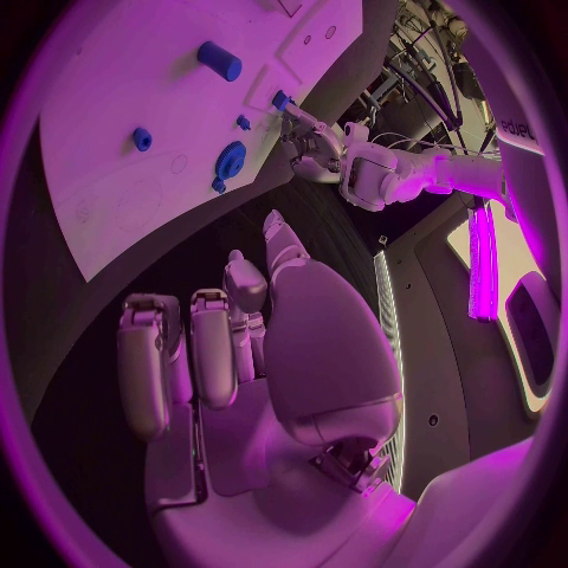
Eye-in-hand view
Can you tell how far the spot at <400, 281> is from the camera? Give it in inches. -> 69.2 inches
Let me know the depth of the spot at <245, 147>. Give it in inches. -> 9.5 inches
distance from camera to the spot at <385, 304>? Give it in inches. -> 69.6 inches
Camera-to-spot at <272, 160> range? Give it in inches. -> 15.4 inches
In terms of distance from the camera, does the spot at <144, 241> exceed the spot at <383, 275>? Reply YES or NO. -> NO
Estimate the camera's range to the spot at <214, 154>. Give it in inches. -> 7.6 inches
